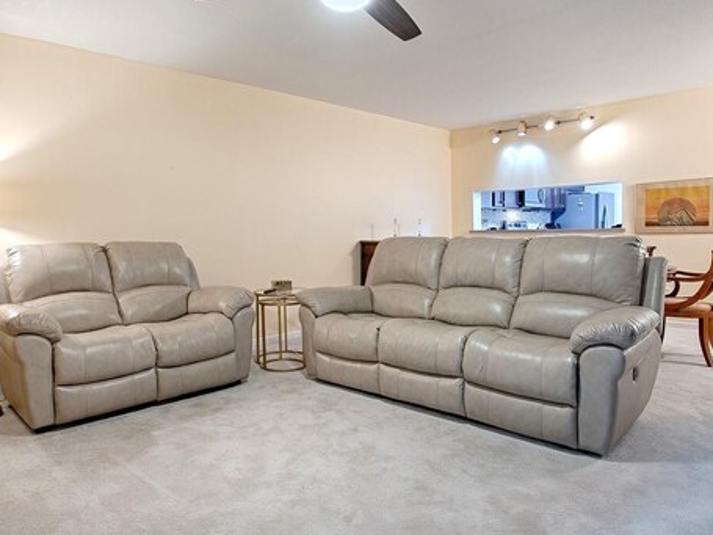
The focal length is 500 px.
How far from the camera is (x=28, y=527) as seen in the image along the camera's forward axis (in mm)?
1904

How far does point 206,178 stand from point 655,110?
16.3ft

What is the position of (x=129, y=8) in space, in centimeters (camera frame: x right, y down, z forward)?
(-144, -164, 308)

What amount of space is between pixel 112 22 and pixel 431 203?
486cm

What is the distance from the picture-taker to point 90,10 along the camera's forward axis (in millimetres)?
3081

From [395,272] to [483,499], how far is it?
2.19 meters

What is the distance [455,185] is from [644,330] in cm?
515

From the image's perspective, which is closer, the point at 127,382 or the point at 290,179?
the point at 127,382

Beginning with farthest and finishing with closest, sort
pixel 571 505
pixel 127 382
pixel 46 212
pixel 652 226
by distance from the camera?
pixel 652 226
pixel 46 212
pixel 127 382
pixel 571 505

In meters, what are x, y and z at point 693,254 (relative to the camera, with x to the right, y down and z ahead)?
(3.66, -0.14, 5.74)

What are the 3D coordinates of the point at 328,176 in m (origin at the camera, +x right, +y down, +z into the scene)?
(-0.33, -1.04, 5.69)

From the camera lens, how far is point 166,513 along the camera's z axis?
2.02 m

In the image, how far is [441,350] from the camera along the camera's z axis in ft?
10.1

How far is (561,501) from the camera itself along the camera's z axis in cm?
216

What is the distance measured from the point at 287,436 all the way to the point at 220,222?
2.54m

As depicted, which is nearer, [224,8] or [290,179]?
[224,8]

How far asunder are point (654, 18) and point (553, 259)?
6.12 ft

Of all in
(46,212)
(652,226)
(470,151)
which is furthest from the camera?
(470,151)

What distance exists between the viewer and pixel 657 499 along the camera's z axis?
2186mm

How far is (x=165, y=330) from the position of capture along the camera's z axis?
332 centimetres

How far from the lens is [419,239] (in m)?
4.14

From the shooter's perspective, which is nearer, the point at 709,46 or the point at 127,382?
the point at 127,382

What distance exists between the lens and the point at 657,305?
3.12 metres
